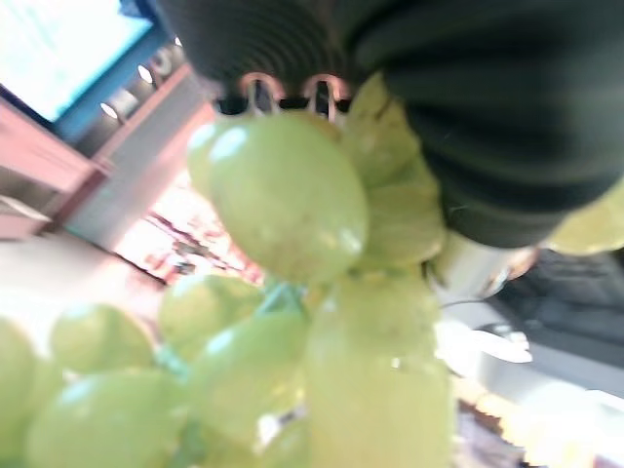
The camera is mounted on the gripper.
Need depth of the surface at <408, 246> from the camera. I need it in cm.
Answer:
Approximately 7.4 cm.
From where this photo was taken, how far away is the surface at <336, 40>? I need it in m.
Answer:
Looks like 0.065 m.
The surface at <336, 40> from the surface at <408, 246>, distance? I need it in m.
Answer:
Straight line: 0.049 m.
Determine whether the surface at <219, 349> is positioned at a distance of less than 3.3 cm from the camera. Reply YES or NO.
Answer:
NO
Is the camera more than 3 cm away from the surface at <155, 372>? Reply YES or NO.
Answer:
YES
